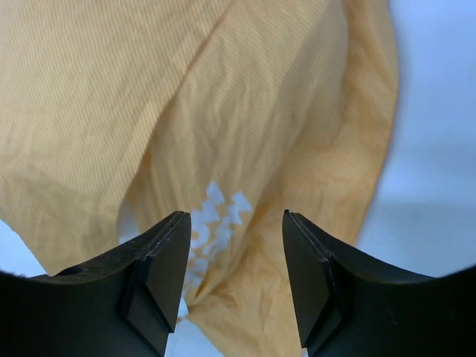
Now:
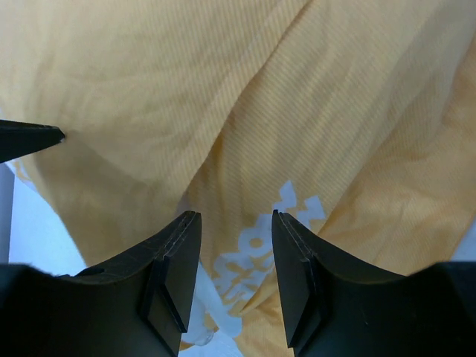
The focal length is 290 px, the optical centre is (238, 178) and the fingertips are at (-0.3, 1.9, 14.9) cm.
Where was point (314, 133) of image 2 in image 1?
[227, 141]
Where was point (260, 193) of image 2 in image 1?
[189, 193]
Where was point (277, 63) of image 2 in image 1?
[187, 89]
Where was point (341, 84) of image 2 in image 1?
[241, 100]
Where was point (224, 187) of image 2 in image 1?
[158, 191]
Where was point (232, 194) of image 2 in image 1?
[166, 197]
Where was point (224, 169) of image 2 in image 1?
[156, 176]
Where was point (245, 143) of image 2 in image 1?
[169, 154]
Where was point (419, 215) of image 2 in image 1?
[336, 197]
